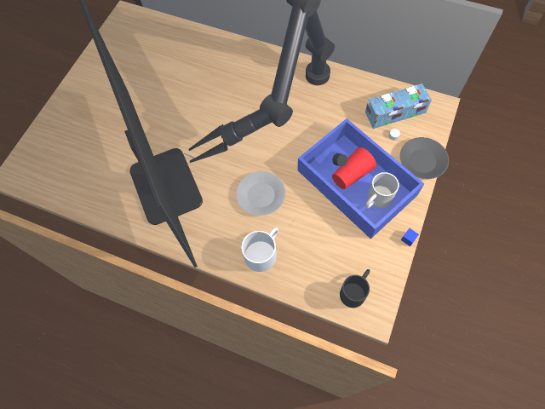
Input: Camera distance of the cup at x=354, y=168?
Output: around 1.34m
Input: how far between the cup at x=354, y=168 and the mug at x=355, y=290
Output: around 0.34m
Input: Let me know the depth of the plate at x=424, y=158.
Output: around 1.43m
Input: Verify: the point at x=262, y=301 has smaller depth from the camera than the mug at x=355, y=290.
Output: no
